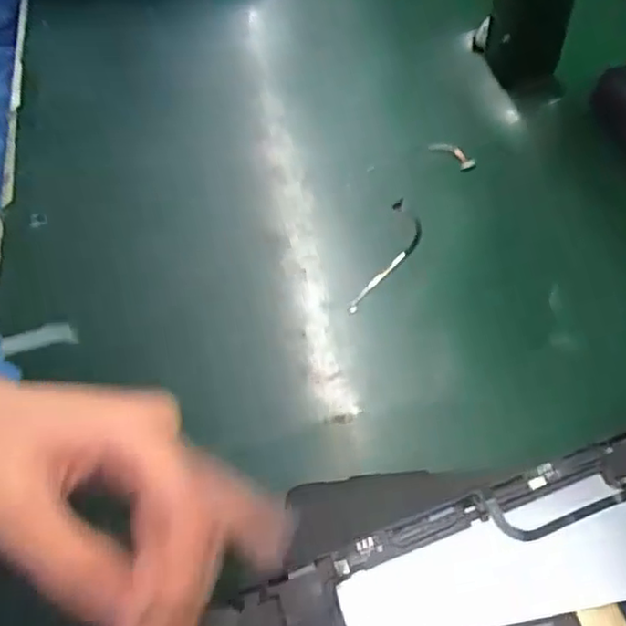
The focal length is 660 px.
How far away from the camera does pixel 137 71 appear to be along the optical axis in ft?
1.946

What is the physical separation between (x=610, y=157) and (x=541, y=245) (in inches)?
3.07

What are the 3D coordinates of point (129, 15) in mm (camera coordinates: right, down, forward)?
(-157, -258, 573)

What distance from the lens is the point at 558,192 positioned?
1.342ft

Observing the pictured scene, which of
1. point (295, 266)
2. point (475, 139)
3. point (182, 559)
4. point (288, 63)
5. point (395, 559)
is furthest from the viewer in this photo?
point (288, 63)

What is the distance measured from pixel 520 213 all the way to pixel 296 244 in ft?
0.475

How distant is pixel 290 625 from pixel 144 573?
0.306ft

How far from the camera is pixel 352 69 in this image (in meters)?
0.522

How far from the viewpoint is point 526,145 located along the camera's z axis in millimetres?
435

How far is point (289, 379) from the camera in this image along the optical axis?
0.375 metres

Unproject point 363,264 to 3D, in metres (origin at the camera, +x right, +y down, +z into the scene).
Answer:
(0.032, -0.031, 0.401)

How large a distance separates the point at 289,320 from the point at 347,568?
0.465ft

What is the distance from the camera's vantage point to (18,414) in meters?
0.243

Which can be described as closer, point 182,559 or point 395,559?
point 182,559

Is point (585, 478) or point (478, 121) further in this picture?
point (478, 121)

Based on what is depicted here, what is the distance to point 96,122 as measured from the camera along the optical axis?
60.1cm

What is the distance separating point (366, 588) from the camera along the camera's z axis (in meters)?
0.295

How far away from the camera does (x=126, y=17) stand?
1.884 feet

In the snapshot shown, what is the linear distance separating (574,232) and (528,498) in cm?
17.8

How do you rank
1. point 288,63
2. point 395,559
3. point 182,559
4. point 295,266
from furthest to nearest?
point 288,63 > point 295,266 > point 395,559 > point 182,559

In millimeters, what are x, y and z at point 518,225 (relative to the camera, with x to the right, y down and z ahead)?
(132, -56, 408)

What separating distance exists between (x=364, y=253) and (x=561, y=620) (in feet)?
0.723

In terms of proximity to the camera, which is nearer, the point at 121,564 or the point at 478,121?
the point at 121,564
